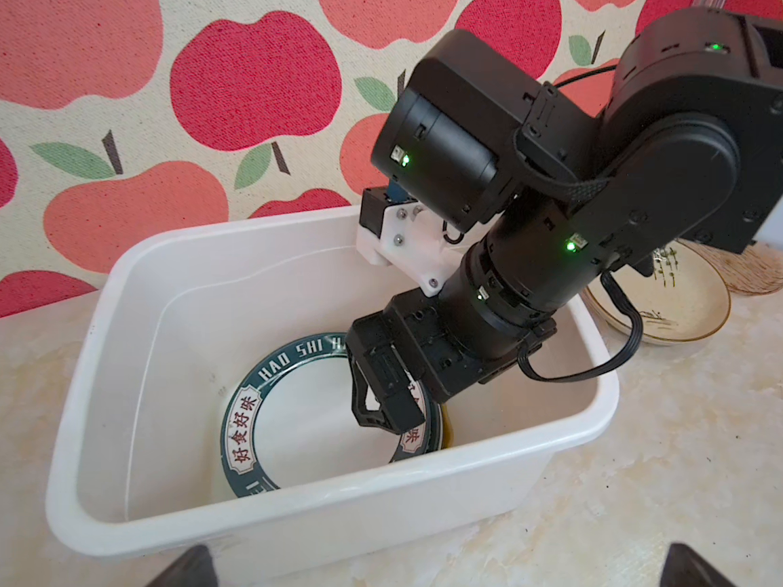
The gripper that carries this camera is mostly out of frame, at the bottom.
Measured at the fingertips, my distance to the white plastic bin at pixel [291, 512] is 167 mm.
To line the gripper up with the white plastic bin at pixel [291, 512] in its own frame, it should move 74 mm left and 107 mm down.
